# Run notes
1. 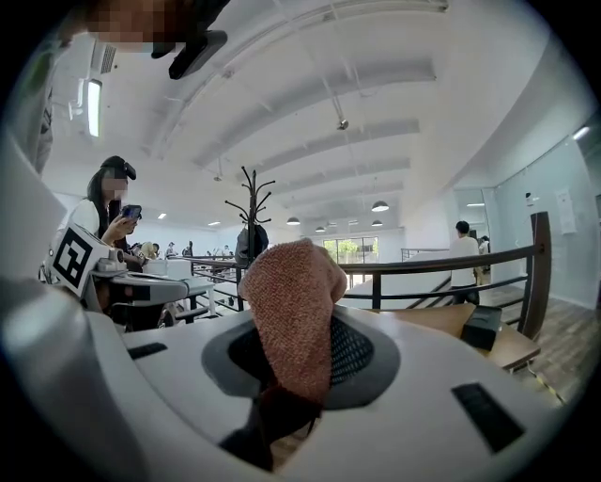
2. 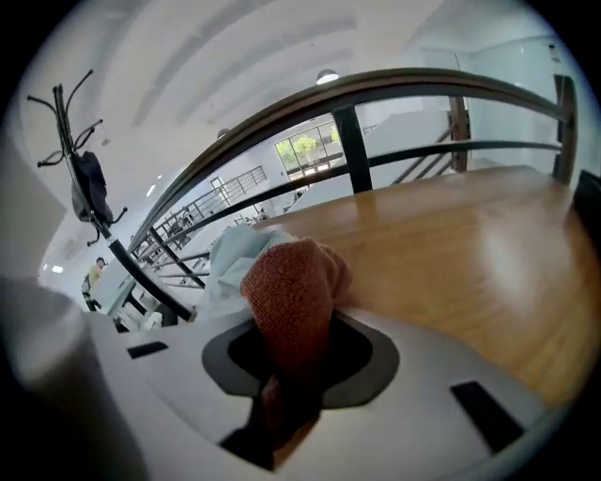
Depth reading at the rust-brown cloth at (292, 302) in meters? 0.07 meters.
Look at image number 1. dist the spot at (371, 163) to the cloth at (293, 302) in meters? 5.09 meters.
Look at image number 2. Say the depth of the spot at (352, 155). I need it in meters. 0.36 meters.
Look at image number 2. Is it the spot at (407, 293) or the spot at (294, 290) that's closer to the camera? The spot at (294, 290).
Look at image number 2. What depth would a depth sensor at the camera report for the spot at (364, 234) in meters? 0.21 meters.
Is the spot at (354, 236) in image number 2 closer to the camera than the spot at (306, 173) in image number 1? Yes.
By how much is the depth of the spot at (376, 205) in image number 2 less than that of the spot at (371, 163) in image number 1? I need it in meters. 3.75 meters.
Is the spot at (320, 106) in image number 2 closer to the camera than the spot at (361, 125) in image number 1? Yes.
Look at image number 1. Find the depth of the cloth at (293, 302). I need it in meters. 0.07 meters.
